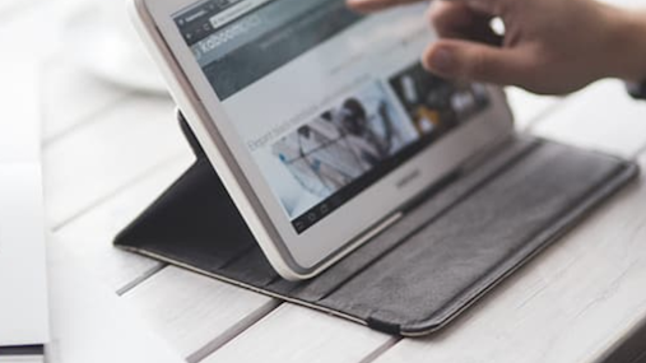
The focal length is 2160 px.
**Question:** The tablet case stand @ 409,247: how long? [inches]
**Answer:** Approximately 10.7 inches.

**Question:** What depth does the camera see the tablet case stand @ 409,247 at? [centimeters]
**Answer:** About 111.7 centimeters from the camera.

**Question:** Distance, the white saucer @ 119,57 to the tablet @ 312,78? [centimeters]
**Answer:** It comes to 20.4 centimeters.

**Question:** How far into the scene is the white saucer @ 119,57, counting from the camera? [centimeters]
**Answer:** Approximately 131.0 centimeters.

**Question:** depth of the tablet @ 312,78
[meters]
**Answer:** 1.140 meters.

